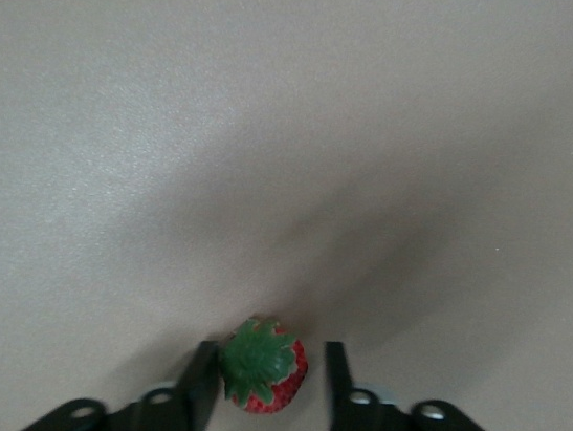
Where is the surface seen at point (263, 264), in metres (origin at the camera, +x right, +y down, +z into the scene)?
(-0.009, 0.019, 0.159)

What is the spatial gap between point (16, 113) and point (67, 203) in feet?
0.118

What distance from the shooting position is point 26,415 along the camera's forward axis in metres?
0.154

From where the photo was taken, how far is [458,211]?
16.7 centimetres

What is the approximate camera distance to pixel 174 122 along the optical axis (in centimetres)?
15.1

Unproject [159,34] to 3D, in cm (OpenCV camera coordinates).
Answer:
(-4.6, -6.6, 14.8)

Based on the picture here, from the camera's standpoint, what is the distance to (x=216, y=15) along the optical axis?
0.150 meters

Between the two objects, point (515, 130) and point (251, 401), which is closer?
point (251, 401)

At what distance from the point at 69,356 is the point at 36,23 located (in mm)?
121

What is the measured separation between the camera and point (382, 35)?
0.157 m

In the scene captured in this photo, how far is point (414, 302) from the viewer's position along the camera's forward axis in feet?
0.552

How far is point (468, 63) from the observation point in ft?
0.532

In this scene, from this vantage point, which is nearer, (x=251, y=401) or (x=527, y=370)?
(x=251, y=401)

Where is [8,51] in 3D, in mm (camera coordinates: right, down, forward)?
(-97, -57, 143)

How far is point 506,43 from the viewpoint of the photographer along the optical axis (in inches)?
6.43

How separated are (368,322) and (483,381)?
0.060 m

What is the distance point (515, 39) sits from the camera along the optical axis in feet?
0.537

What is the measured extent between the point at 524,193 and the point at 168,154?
0.484ft

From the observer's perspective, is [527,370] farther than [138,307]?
Yes

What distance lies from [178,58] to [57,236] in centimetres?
7.9

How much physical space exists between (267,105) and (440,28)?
0.077 m
